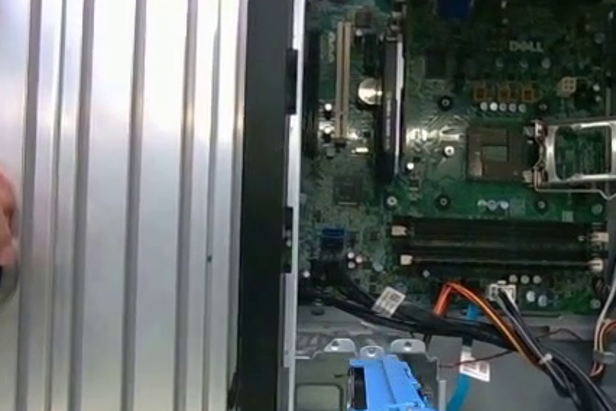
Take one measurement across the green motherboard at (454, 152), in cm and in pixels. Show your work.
Real span: about 20.8 cm
Endpoints: (450, 278), (460, 0)
Span in pixels = sqrt((460 - 450)^2 + (278 - 0)^2) = 278 px
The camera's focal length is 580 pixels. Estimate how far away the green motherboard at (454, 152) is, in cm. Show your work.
Depth = focal length * real span / span in pixels = 580 * 20.8 / 278 = 43.4 cm
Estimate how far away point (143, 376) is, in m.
0.436
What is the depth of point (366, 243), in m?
0.425
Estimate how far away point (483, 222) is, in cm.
42.5
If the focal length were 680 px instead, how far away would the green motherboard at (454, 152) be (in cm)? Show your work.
Depth = focal length * real span / span in pixels = 680 * 20.8 / 278 = 50.9 cm
